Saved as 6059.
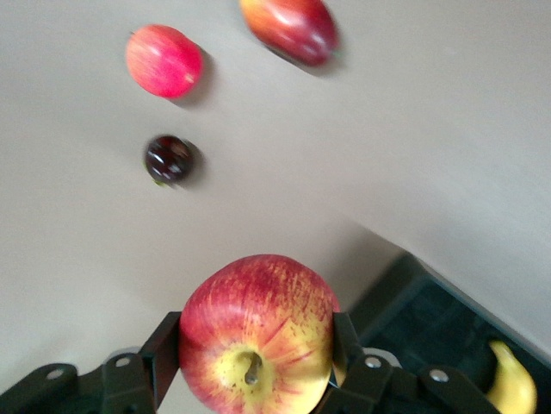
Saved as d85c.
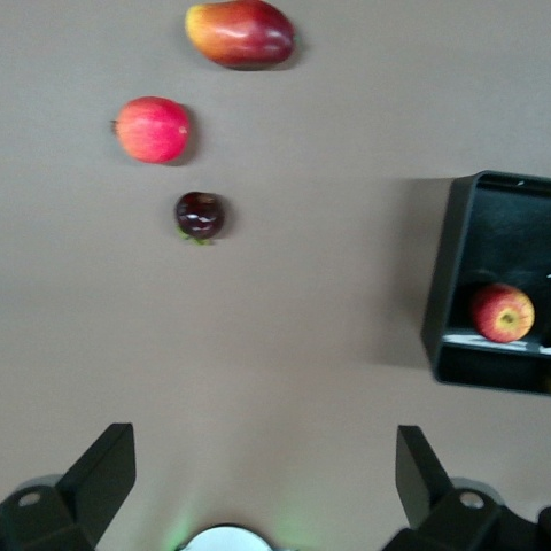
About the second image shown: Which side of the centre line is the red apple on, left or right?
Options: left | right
right
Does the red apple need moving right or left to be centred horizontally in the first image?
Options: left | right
right
